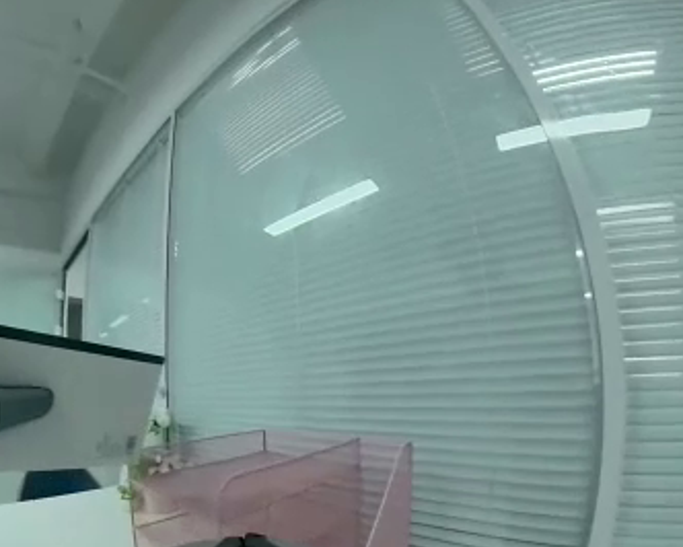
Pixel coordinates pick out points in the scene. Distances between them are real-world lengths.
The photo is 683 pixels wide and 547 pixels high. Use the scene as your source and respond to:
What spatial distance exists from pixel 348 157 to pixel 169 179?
0.826 m

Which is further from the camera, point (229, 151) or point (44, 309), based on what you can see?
point (44, 309)

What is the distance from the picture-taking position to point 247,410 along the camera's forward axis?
67.9cm

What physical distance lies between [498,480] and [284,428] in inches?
16.98

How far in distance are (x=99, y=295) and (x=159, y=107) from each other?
1.100m

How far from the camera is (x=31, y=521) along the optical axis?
36.6cm

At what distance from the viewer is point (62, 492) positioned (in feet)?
2.515

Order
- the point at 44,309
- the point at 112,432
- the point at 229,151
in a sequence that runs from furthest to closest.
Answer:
the point at 44,309, the point at 229,151, the point at 112,432

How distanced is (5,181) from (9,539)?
3479mm

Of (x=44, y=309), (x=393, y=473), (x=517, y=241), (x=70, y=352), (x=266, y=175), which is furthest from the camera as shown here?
(x=44, y=309)

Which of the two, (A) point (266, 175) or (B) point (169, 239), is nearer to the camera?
(A) point (266, 175)

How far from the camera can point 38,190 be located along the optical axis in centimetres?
232.3

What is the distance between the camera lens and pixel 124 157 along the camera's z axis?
1.635 meters

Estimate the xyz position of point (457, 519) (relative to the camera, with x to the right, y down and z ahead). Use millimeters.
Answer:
(217, 372, 408)

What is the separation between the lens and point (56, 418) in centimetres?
17.9

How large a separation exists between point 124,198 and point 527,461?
6.493 feet

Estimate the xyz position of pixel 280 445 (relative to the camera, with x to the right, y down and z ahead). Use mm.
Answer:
(-110, 342, 553)

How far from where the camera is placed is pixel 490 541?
37.3 cm

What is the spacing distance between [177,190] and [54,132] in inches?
100.91

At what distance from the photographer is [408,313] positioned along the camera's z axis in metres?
0.568

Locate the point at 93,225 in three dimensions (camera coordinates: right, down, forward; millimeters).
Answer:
(-1687, -466, 1818)

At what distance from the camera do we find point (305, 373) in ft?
2.075

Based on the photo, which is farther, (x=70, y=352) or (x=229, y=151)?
(x=229, y=151)
